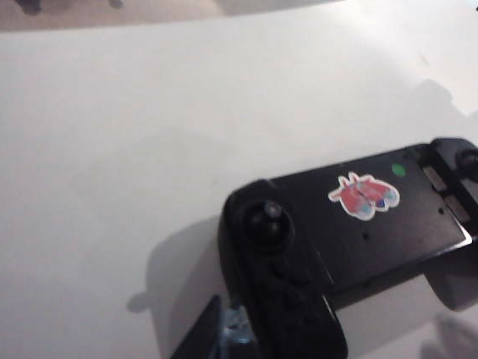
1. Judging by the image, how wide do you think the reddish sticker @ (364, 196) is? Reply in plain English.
From the image, the width of the reddish sticker @ (364, 196) is estimated at 36 mm.
